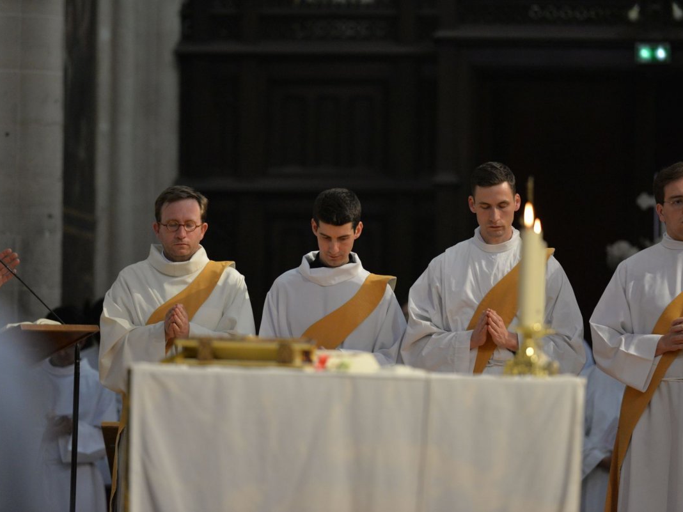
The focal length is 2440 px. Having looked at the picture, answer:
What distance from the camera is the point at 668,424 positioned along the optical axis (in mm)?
10563

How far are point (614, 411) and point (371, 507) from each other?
737 cm

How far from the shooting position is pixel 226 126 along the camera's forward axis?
20.7 m

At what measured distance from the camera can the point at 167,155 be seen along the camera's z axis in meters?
20.6

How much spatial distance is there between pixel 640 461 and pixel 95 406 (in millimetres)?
5767

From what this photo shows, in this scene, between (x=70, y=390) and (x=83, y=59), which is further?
(x=83, y=59)

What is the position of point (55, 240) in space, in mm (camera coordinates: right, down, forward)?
(-1990, -111, 16996)

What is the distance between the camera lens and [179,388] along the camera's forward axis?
721cm

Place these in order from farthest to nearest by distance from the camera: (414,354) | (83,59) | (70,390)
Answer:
(83,59)
(70,390)
(414,354)

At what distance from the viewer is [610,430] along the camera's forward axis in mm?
14031

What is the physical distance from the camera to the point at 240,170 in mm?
20442

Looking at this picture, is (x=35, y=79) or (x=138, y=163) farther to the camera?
(x=138, y=163)

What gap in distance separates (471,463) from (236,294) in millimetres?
4116

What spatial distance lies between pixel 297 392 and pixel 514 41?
40.6 ft

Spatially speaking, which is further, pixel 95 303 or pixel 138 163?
pixel 138 163

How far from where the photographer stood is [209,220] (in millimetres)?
20350

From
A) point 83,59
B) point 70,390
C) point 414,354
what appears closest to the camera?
point 414,354

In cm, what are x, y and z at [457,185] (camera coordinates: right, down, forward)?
(90, -55, 1901)

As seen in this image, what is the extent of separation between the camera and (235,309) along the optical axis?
11.1 m

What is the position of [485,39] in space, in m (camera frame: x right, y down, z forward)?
(1.13, -1.70, 19.26)

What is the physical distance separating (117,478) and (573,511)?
4113 mm

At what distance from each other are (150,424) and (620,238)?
12694mm

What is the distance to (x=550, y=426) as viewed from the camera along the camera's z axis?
7.22 meters
